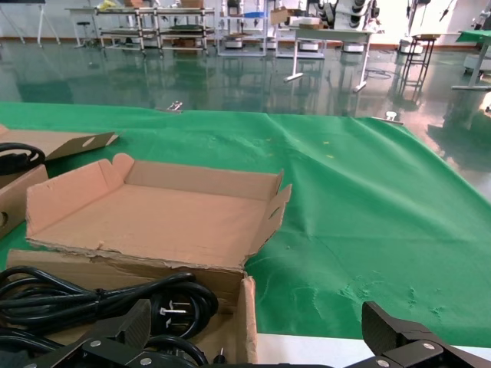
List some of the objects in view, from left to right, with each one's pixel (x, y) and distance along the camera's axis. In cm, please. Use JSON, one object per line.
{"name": "black power cable", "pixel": [12, 162], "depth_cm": 38.4}
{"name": "black power cable", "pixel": [36, 300], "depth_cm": 24.8}
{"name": "white table", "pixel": [43, 18], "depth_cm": 532.4}
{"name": "open cardboard box", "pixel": [54, 145], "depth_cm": 44.4}
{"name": "open cardboard box", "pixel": [126, 221], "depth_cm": 34.5}
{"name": "open cardboard box", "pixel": [278, 15], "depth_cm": 320.5}
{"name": "metal shelf rack", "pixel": [279, 54], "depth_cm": 466.9}
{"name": "white table", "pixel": [364, 37], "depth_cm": 272.5}
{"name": "green cloth", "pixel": [372, 212], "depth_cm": 39.1}
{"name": "black stool", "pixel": [406, 68], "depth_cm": 416.3}

